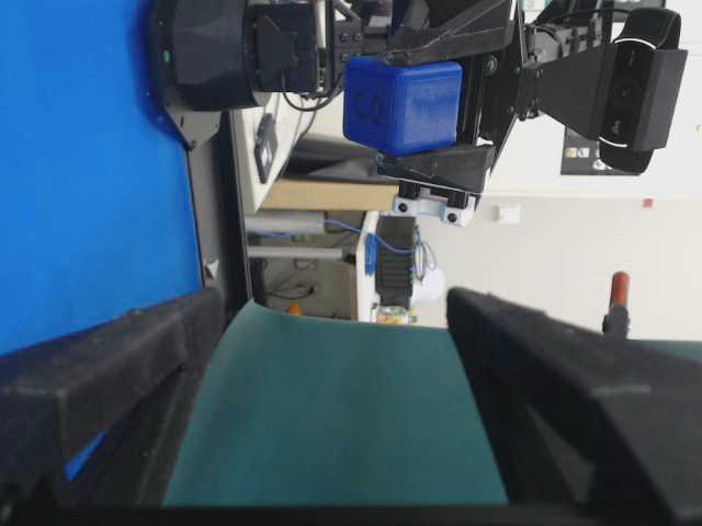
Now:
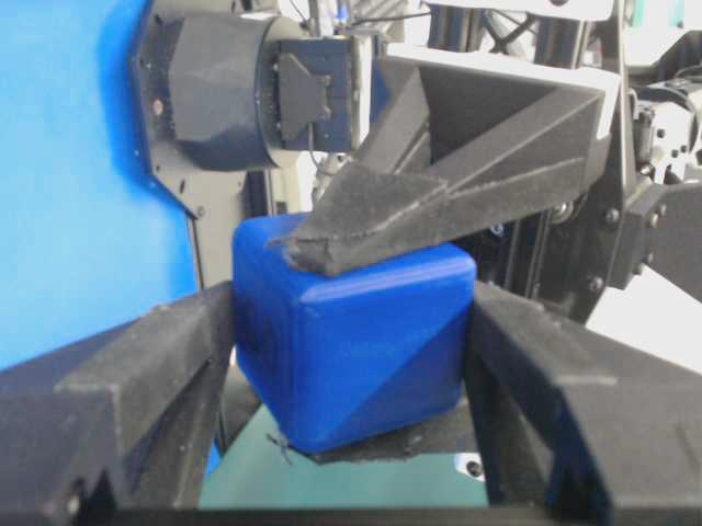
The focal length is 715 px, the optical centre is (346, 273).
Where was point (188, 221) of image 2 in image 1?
[183, 152]
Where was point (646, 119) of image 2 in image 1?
[531, 29]
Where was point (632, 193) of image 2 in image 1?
[525, 62]
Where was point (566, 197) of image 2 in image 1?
[497, 48]
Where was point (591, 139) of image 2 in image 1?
[507, 19]
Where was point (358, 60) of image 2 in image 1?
[316, 20]
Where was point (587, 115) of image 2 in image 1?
[505, 6]
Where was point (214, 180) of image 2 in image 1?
[201, 120]
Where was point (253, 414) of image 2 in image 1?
[229, 325]
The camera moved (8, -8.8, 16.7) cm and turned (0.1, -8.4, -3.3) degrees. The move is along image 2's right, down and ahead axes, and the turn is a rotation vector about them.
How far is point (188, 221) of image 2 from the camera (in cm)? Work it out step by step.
Same point in image 1: (183, 152)
Lens distortion: small
Without the rotation = (183, 152) rotated by (-0.1, 8.4, 3.3) degrees = (297, 150)
Parallax in x = 297 - 188 = 109 px
Pixels from centre = 297 - 346 = -49 px
Depth = (focal length * move right - pixels from centre * move ahead) / parallax = (715 * 8 - (-49) * 16.7) / 109 = (5720 - (-818.3)) / 109 = 6538.3 / 109 = 60.0 cm
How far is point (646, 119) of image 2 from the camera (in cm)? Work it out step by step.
Same point in image 1: (531, 29)
Lens distortion: small
Without the rotation = (531, 29) rotated by (-0.1, 8.4, 3.3) degrees = (663, 32)
Parallax in y = 32 - 119 = -87 px
Pixels from centre = 32 - 273 = -241 px
Depth = (focal length * move down - pixels from centre * move ahead) / parallax = (715 * (-8.8) - (-241) * 16.7) / (-87) = (-6292 - (-4024.7)) / (-87) = -2267.3 / (-87) = 26.1 cm
